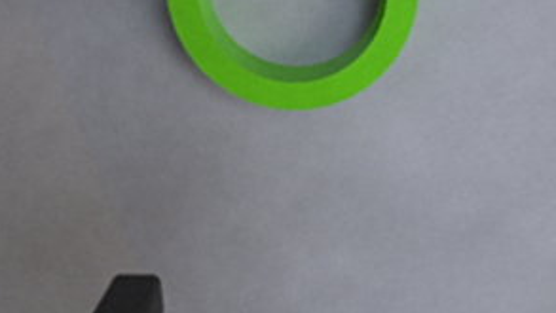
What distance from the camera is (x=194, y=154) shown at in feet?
1.073

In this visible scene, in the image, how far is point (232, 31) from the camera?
0.985 ft

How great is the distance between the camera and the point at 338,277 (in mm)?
351

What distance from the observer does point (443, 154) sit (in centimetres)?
31.8

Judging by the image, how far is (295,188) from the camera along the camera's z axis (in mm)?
331

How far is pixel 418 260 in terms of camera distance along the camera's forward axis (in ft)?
1.126

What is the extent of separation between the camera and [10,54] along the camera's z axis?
0.313m

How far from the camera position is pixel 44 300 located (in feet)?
1.212
